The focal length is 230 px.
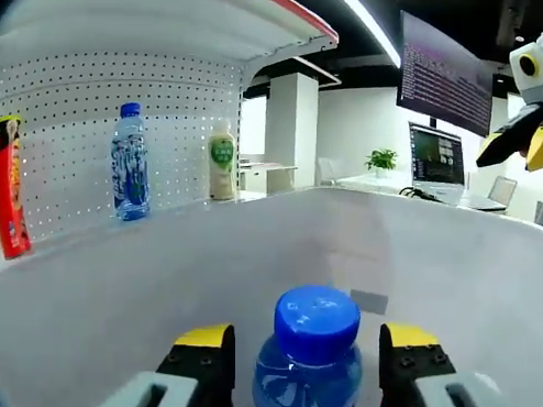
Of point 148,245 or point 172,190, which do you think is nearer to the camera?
point 148,245

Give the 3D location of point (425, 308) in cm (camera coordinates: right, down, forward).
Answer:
(17.8, 12.4, 20.7)

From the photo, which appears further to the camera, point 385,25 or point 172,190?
point 385,25

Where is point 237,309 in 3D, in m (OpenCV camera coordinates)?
(-0.030, 0.085, 0.174)

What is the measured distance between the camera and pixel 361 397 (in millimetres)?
188

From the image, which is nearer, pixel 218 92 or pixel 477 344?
pixel 477 344

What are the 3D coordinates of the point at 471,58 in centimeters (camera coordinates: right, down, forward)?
(76.9, -62.0, 53.0)

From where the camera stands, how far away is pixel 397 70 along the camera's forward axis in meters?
3.604

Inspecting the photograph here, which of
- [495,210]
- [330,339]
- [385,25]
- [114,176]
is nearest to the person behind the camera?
[330,339]

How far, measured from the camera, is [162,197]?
49.1cm

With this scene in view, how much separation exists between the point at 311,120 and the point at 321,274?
15.216ft

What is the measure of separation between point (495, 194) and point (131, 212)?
293.1 centimetres

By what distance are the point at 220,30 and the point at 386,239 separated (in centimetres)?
47.3

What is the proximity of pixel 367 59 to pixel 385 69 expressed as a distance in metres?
0.762

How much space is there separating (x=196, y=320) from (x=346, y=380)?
10.7 cm

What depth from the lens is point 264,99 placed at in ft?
15.441

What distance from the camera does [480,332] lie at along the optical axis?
15.0 centimetres

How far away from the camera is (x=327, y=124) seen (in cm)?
500.7

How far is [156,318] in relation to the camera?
0.121 meters

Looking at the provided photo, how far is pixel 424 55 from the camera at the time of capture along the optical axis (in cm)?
52.0

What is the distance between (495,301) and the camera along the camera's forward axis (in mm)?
143

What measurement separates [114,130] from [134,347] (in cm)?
36.8

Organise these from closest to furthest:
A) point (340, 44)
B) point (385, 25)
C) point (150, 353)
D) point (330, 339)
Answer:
point (330, 339) < point (150, 353) < point (385, 25) < point (340, 44)
